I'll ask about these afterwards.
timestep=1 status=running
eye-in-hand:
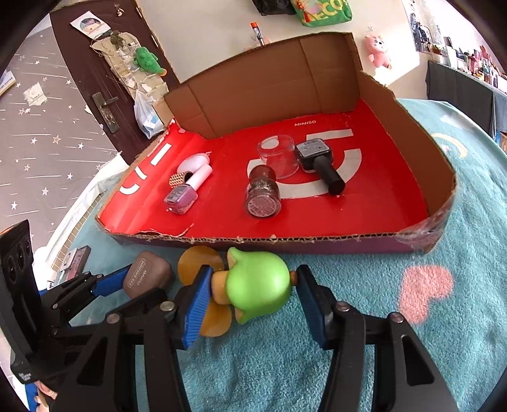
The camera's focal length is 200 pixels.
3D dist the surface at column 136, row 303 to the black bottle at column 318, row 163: 19 centimeters
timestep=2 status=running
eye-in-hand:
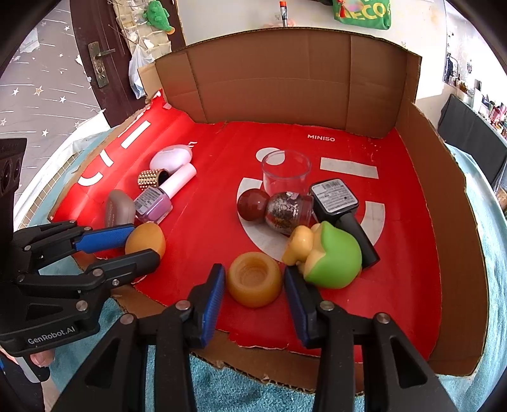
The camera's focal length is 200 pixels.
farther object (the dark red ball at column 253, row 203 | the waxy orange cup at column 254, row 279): the dark red ball
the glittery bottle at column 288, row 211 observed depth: 13 centimeters
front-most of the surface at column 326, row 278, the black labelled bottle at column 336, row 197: the surface at column 326, row 278
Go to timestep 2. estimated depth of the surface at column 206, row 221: 16 centimeters
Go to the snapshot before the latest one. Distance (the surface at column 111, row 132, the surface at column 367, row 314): 111 centimeters
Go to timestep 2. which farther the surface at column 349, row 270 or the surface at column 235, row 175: the surface at column 235, row 175
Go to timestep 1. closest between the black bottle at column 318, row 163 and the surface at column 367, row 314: the surface at column 367, row 314
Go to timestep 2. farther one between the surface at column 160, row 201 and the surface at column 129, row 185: the surface at column 129, row 185
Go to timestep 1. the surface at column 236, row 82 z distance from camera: 26 centimeters
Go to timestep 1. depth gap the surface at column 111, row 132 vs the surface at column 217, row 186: 47 centimeters
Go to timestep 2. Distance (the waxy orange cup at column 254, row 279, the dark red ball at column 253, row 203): 5 centimeters
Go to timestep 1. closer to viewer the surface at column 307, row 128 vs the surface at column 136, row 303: the surface at column 136, row 303
